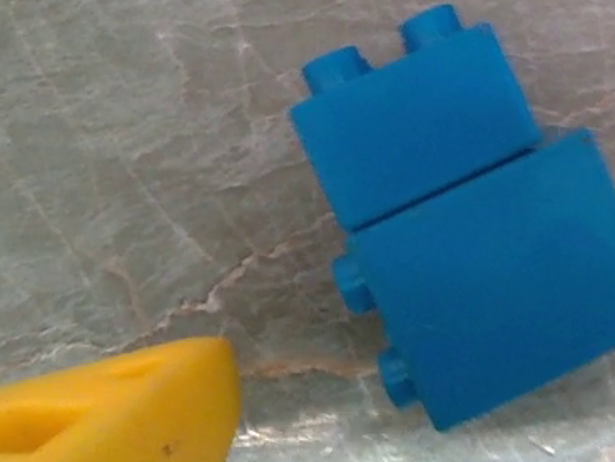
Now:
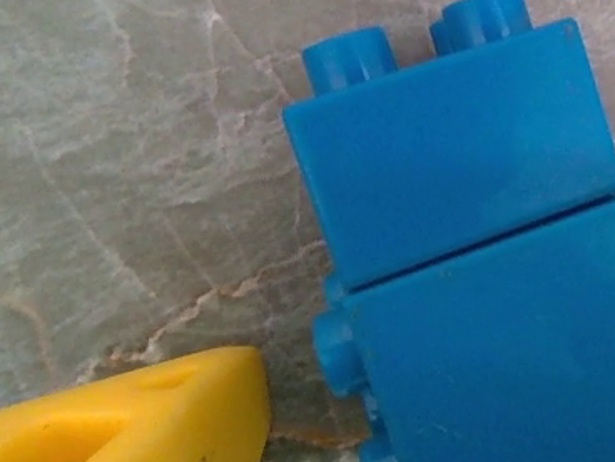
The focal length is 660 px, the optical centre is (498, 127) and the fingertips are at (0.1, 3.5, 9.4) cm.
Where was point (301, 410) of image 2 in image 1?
[326, 347]
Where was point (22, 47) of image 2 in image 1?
[110, 78]
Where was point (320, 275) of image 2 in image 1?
[334, 240]
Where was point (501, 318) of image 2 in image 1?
[459, 243]
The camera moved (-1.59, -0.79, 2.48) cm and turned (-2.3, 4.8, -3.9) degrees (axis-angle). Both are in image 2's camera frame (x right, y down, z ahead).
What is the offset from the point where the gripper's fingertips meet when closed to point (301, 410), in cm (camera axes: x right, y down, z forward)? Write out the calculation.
In image 1: (326, 347)
Lens distortion: small
Without the rotation = (326, 347) rotated by (2.3, -4.8, 3.9) degrees = (254, 309)
Shift in y = 309 - 410 = -101 px
Pixels from centre = 309 - 127 = 182 px
Depth = (focal length × move down - pixels from centre × move ahead) / shift = (660 × (-0.79) - 182 × 2.48) / (-101) = (-521.4 - 451.36) / (-101) = -972.76 / (-101) = 9.6 cm
Right of the camera = (x - centre x) × depth / focal length = (301 - 498) × 9.6 / 660 = -2.9 cm
Down from the camera = (y - centre y) × depth / focal length = (410 - 127) × 9.6 / 660 = 4.1 cm
From the fingertips = (right, down, depth) - fingertips = (-2.9, 4.1, 9.6) - (0.1, 3.5, 9.4) = (-3.0, 0.6, 0.2) cm
If I closed now, would that point be between the fingertips? maybe
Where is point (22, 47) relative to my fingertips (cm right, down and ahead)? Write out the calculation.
In image 1: (110, 78)
Lens distortion: small
Without the rotation = (110, 78) rotated by (2.3, -4.8, 3.9) degrees = (35, 18)
Shift in y = 18 - 47 = -29 px
Pixels from centre = 18 - 127 = -109 px
Depth = (focal length × move down - pixels from centre × move ahead) / shift = (660 × (-0.79) - (-109) × 2.48) / (-29) = (-521.4 - (-270.32)) / (-29) = -251.08 / (-29) = 8.7 cm
Right of the camera = (x - centre x) × depth / focal length = (22 - 498) × 8.7 / 660 = -6.3 cm
Down from the camera = (y - centre y) × depth / focal length = (47 - 127) × 8.7 / 660 = -1.1 cm
From the fingertips = (right, down, depth) - fingertips = (-6.3, -1.1, 8.7) - (0.1, 3.5, 9.4) = (-6.4, -4.6, -0.7) cm
If I closed now, would that point be between the fingertips? no
